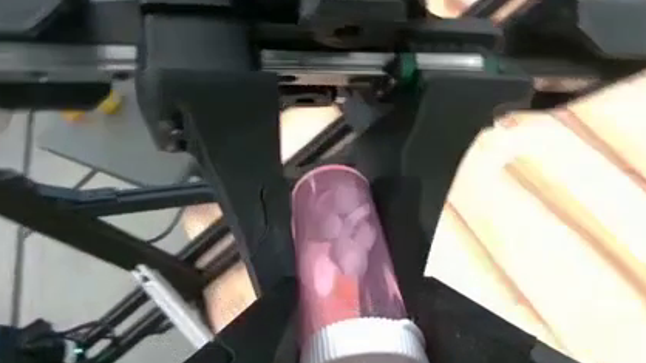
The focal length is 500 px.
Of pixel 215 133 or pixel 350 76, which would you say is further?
pixel 350 76

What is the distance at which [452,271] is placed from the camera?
1.661ft

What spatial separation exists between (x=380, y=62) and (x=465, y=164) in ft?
1.441

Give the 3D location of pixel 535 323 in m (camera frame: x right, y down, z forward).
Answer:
(0.189, 0.126, 0.439)

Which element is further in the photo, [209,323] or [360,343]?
[209,323]

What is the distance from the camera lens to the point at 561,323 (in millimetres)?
427

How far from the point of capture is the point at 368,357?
0.279 ft

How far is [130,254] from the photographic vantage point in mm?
590

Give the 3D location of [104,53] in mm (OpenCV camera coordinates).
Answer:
(-56, -32, 128)

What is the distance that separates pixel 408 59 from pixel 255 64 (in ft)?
0.137

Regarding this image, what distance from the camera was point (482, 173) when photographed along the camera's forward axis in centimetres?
54.4

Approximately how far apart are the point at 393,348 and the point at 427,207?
0.180ft

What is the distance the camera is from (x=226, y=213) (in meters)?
0.124

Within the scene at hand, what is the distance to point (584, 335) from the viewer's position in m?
0.412

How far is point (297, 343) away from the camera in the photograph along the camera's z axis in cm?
8.7

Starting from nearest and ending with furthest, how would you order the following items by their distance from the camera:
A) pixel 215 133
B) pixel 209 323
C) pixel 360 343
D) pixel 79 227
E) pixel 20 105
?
pixel 360 343
pixel 215 133
pixel 20 105
pixel 79 227
pixel 209 323

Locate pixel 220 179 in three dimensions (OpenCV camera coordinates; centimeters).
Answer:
(-2.5, 0.0, 12.0)

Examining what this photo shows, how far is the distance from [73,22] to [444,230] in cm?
46.2

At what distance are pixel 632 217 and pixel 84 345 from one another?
73.3cm

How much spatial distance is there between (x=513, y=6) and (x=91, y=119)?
81.3cm

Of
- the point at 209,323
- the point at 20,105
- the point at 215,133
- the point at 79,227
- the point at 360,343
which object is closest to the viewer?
the point at 360,343

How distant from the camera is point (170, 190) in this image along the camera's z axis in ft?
1.868
